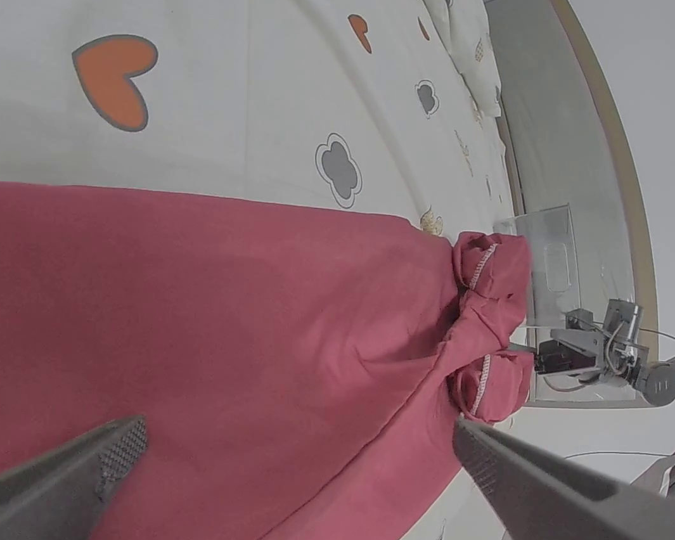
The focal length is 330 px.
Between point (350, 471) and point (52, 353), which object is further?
point (350, 471)

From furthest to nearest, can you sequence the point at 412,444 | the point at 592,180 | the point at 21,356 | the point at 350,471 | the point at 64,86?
the point at 592,180
the point at 412,444
the point at 350,471
the point at 64,86
the point at 21,356

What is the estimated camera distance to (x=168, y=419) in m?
0.090

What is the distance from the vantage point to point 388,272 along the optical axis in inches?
7.92

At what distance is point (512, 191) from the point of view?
101.1cm

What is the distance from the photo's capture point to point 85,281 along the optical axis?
2.82 inches

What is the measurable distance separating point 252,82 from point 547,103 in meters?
1.183

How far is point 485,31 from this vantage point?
696 millimetres

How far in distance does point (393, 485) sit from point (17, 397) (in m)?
0.208

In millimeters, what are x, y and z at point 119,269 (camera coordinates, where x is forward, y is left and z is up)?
(79, 60, 0)

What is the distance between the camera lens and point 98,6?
0.085 metres

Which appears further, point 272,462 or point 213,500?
point 272,462

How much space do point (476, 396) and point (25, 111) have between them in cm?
36.5

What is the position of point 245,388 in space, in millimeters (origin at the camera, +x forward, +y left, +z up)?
(113, 33, -44)

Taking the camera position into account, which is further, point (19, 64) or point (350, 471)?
point (350, 471)

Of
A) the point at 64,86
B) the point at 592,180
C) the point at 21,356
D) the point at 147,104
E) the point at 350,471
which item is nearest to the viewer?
the point at 21,356

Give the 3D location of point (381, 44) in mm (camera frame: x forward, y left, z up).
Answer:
(300, -52, 233)

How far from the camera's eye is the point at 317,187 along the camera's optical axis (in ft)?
0.613

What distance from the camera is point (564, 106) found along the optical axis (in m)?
0.905

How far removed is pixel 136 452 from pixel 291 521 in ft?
0.259

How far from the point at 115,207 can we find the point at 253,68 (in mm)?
117

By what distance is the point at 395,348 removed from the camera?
20.7 centimetres

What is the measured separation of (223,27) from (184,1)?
2.4 centimetres
